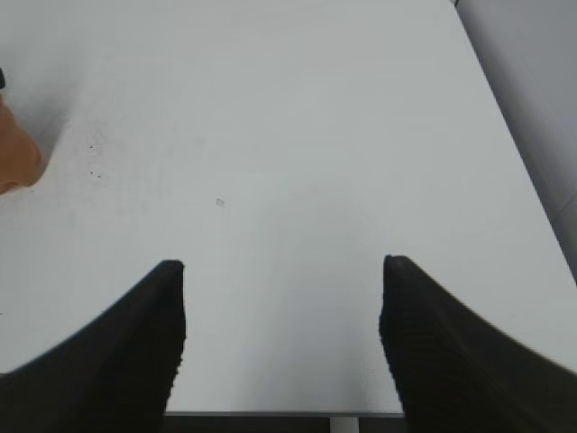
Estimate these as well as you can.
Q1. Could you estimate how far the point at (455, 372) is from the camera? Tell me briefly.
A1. Roughly 3.0 inches.

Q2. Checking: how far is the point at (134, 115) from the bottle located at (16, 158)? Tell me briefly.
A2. 5.0 inches or so.

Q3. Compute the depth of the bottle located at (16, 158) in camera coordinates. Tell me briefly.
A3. I'd say 15.8 inches.

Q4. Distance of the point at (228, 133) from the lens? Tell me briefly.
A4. 18.8 inches.

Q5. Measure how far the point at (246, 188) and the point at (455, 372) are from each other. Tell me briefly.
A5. 14.4 inches or so.

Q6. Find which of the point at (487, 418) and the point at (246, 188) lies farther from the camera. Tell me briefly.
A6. The point at (246, 188) is further away.

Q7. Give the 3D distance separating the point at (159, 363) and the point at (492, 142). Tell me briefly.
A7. That's roughly 18.5 inches.

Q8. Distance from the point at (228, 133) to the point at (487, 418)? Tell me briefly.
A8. That's roughly 17.2 inches.

